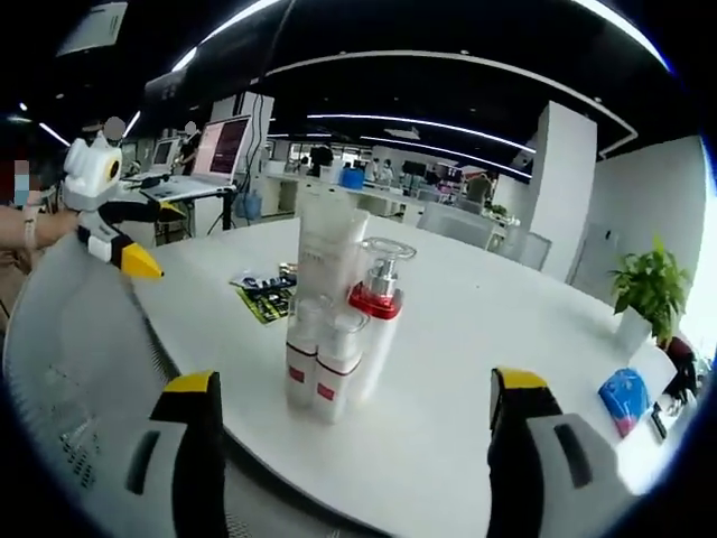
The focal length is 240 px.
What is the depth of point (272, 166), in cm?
341.1
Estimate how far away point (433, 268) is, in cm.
63.4
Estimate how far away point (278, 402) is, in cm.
19.5
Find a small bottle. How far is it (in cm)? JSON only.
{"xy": [340, 344], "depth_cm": 15.0}
